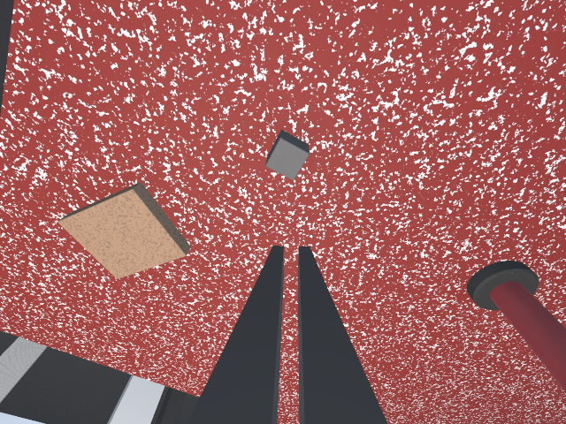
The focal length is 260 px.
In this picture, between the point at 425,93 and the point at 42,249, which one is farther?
the point at 42,249

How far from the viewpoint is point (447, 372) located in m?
0.54

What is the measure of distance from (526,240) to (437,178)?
0.18m

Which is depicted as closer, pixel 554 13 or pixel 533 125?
pixel 554 13

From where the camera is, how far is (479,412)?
63.0 cm

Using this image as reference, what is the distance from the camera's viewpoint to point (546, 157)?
0.30 metres

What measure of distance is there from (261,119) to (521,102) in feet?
0.90

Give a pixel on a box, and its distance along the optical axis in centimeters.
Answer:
(126, 231), 34.3 centimeters

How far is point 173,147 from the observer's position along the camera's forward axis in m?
0.30

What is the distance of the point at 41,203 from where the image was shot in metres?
0.35

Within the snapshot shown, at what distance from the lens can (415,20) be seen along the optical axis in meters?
0.23

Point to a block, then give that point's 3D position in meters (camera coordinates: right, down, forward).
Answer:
(287, 155), at (0.005, -0.060, 0.268)

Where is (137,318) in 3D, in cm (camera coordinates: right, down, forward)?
(-26.9, 19.7, 47.4)

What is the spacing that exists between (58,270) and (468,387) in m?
0.84

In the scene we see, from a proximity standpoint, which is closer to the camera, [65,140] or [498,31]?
[498,31]

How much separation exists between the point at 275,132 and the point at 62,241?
0.36 m

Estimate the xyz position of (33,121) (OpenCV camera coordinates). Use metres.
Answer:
(-0.285, -0.103, 0.292)

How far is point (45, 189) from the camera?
338 mm

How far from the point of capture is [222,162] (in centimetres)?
31.1
